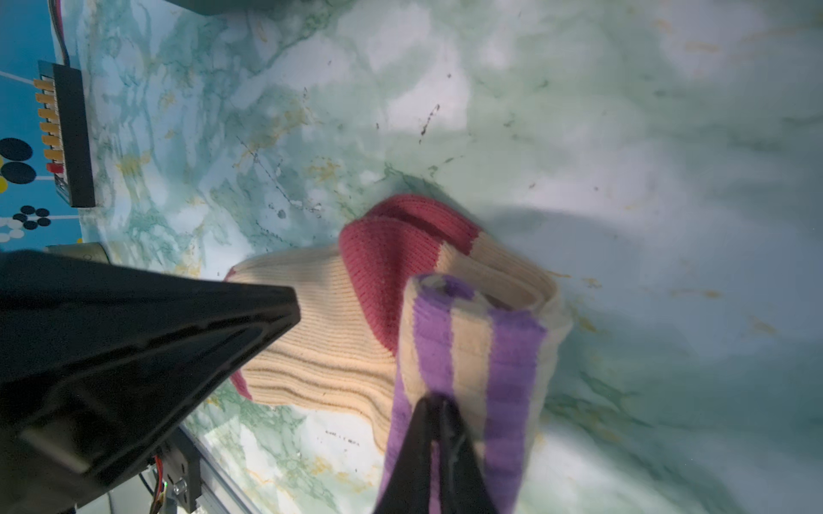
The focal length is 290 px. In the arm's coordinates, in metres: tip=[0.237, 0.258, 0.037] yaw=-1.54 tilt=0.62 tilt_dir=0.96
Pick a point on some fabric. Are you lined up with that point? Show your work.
Fabric: pixel (452, 356)
Where the gripper would land, going straight down: (463, 374)
Offset right in the picture ≈ 0.010 m (measured in the arm's xy plane; from this camera angle, the point appears left of the landing spot)
Offset up in the picture ≈ 0.023 m
Picture right, in the arm's axes = (cos(yaw), sin(yaw)) = (cos(-1.54), sin(-1.54)) = (0.031, -1.000)
Picture up, in the arm's axes = (-sin(yaw), cos(yaw)) = (1.000, 0.031)
Move = offset right · picture right + offset up · picture up = 0.010 · (0.031, -1.000) + 0.023 · (1.000, 0.031) = (0.023, -0.009) m
Target = tip + move = (0.237, 0.258) + (0.023, -0.009) = (0.260, 0.249) m
Length of the move = √(0.023² + (-0.009)²) = 0.025 m
Lined up (within 0.02 m)? 0.025 ≥ 0.02, so no
